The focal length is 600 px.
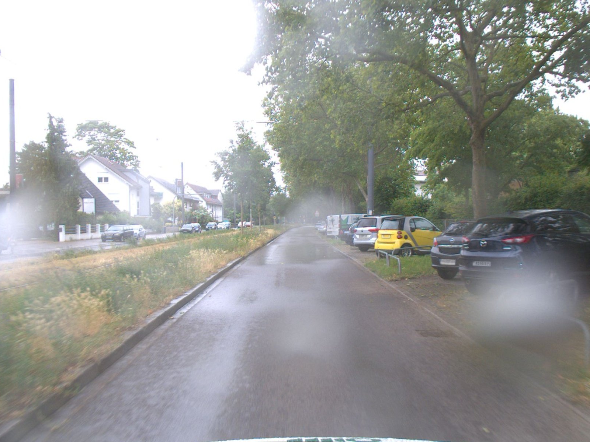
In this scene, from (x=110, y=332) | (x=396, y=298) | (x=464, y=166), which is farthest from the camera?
(x=464, y=166)

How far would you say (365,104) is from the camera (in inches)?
862

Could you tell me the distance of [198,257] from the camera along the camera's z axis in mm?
17721

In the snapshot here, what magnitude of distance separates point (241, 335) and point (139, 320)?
4.60ft

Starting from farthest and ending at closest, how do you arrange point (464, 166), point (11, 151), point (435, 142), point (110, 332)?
point (11, 151)
point (435, 142)
point (464, 166)
point (110, 332)

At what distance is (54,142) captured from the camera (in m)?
53.5

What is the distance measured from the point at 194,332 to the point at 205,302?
2818mm

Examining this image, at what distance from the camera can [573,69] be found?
14.9 meters

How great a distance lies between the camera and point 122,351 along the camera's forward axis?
6604 mm

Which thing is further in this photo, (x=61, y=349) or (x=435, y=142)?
(x=435, y=142)

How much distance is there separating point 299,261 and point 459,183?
12882 mm

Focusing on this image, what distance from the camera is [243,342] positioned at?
7.37 meters

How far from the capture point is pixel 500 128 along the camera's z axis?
28.6 meters

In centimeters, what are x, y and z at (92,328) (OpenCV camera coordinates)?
(-245, 124, 725)

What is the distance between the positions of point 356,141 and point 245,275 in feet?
32.1

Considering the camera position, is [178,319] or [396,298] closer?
[178,319]

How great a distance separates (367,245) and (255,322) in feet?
62.9

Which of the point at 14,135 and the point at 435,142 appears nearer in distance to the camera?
the point at 435,142

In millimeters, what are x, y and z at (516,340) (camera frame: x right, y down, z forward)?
(2593, 1333, 6950)

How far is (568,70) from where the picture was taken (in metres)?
15.2

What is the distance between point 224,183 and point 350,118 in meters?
13.2

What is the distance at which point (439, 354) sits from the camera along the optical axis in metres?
6.72

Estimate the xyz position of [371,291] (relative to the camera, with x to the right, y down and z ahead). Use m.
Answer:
(1.62, 1.43, 12.63)
